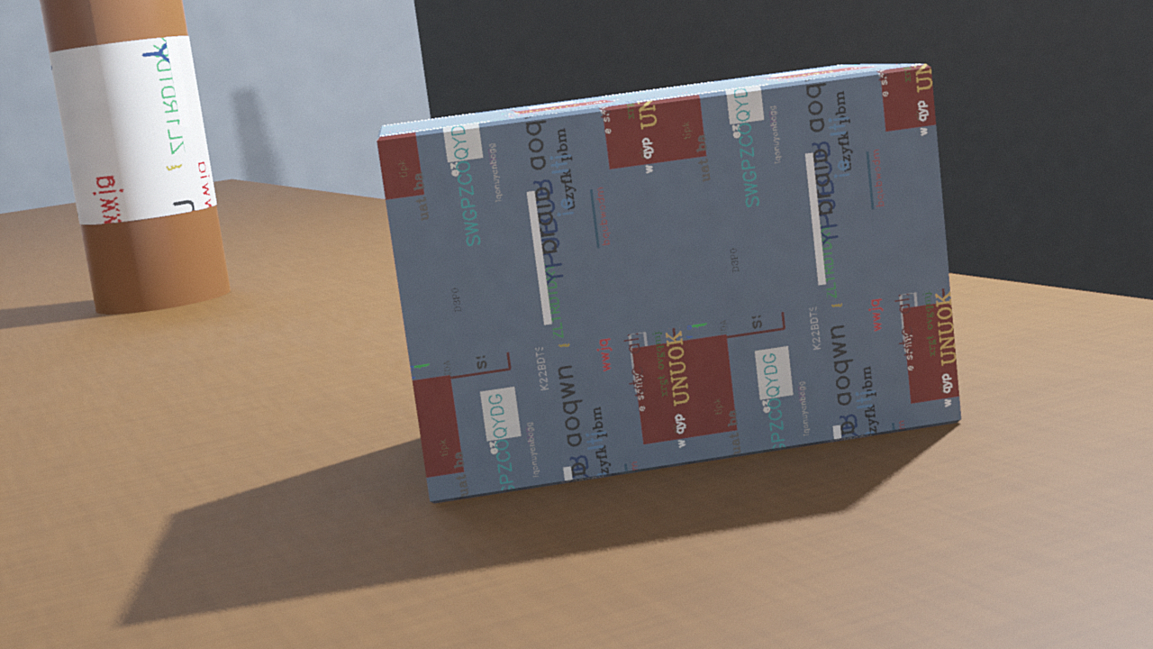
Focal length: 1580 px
1. Which has the larger distance to the camera, the box at pixel (672, 276) or point (1101, 141)?
Point (1101, 141).
2. Which has the larger distance to the camera, point (539, 452) or point (146, 415)?
Point (146, 415).
3. Which has the larger distance to the camera, point (245, 344) or point (432, 403)?
Point (245, 344).
4. Which has the larger distance to the camera, point (540, 266) or point (725, 70)?
Point (725, 70).
